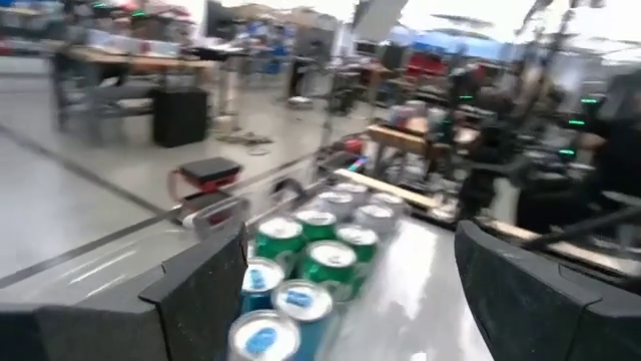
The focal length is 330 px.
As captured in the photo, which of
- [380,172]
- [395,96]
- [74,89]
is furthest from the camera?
[395,96]

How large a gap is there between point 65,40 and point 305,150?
2739mm

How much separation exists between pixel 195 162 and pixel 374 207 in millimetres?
2004

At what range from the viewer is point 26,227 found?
1.855 m

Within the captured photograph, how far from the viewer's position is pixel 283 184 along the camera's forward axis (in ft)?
2.313

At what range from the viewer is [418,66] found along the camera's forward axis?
13.653 ft

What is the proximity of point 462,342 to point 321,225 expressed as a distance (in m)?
0.268

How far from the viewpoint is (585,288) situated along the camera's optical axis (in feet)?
0.208

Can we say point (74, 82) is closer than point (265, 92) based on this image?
Yes

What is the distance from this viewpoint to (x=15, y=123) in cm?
327.0

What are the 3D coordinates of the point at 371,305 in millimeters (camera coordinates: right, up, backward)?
(75, -190, -505)

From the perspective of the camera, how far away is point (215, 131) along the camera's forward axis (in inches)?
160.45

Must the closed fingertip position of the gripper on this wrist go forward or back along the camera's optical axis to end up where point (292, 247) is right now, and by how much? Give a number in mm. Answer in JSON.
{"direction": "forward", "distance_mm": 304}

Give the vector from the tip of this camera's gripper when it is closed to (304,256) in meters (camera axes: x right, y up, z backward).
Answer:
(-0.034, -0.078, -0.321)

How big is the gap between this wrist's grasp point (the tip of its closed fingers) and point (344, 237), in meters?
0.328

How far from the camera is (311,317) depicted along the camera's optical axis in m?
0.280

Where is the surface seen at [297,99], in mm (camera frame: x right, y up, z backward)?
(-411, 1385, -5402)

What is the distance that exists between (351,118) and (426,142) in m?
3.203

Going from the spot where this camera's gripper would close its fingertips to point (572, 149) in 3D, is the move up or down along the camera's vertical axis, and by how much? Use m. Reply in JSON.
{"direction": "up", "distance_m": 0.171}

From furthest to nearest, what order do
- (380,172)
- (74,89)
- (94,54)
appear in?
1. (74,89)
2. (94,54)
3. (380,172)

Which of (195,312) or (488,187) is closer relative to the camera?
(195,312)

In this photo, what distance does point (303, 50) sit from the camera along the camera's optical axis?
4933mm

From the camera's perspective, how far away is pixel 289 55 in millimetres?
5008

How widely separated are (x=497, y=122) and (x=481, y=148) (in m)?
0.057

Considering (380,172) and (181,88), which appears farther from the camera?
(181,88)

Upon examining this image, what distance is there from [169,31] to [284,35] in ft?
5.520

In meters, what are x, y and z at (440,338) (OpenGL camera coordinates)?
(0.170, -0.224, -0.465)
